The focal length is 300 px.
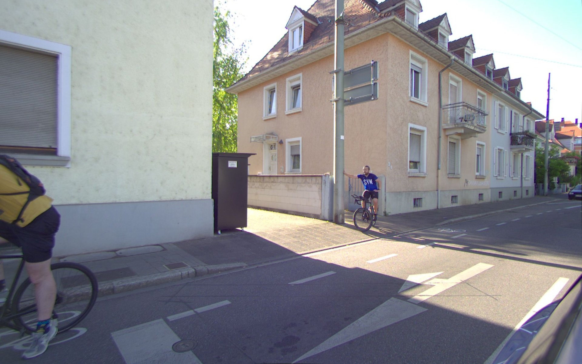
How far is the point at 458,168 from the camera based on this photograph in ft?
55.9

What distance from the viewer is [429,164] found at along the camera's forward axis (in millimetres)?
14449

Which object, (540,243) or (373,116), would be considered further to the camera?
(373,116)

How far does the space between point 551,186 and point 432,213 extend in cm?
3080

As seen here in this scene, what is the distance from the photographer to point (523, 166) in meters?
25.1

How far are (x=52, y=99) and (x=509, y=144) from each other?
27331mm

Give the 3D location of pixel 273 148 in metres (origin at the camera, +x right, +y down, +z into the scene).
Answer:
(-0.84, -1.78, 18.39)

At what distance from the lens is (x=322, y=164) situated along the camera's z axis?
48.6ft

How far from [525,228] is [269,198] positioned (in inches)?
345

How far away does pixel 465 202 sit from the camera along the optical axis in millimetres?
17170

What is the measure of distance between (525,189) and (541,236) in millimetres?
21839

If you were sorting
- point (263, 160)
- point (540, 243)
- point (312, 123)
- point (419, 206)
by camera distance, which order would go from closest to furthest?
point (540, 243) < point (419, 206) < point (312, 123) < point (263, 160)

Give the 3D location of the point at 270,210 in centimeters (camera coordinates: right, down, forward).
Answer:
(-66, 124, 1194)

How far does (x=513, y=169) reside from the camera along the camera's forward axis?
2343 centimetres

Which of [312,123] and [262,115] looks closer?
[312,123]

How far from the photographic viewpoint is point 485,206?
16.0 meters

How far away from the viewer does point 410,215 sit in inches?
471

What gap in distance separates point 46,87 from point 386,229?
28.5 ft

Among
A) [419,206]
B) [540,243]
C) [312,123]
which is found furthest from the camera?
[312,123]

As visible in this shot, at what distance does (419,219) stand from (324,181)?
403cm

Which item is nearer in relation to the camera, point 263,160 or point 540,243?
point 540,243

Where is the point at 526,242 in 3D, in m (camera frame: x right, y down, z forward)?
(5.90, 1.52, 7.40)

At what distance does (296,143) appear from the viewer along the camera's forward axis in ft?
54.3
